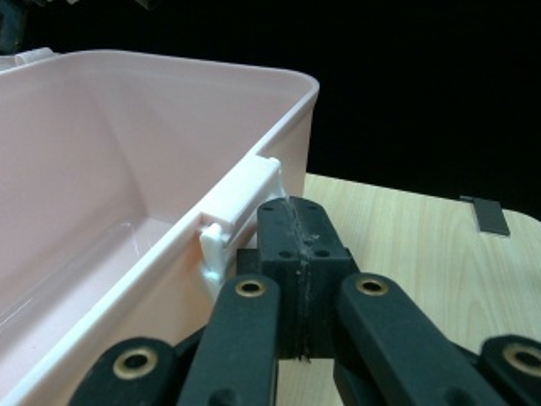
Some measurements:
The z-distance from the camera to the white plastic latch near column 239, row 207 is 8.4cm.
The z-distance from the camera to the spot at pixel column 457, row 158 is 75.8cm.
The z-distance from the camera to the spot at pixel column 224, row 34 is 80.9cm.
The z-distance from the camera to the spot at pixel column 9, row 154 is 19.7cm.
The z-distance from the camera to the spot at pixel column 298, row 259 is 7.5cm.
The z-distance from the camera to the spot at pixel column 146, row 97 is 23.4cm.
The range from the camera to the spot at pixel column 482, row 237 is 28.8cm.
